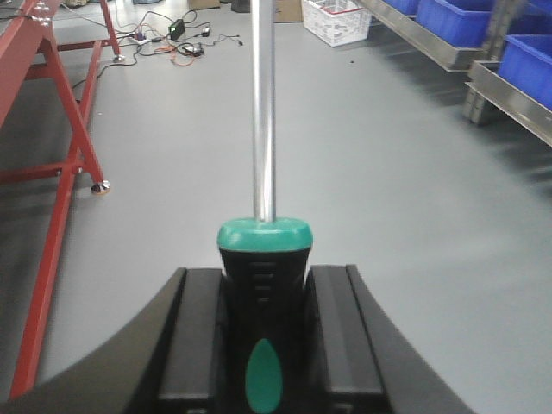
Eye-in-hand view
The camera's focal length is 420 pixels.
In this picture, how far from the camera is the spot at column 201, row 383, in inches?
3.1
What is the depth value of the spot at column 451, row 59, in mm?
1904
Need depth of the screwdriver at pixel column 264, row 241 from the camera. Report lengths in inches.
4.0
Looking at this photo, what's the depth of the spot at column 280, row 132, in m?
2.086
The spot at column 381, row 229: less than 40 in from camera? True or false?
false
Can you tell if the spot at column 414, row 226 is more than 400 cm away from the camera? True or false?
false
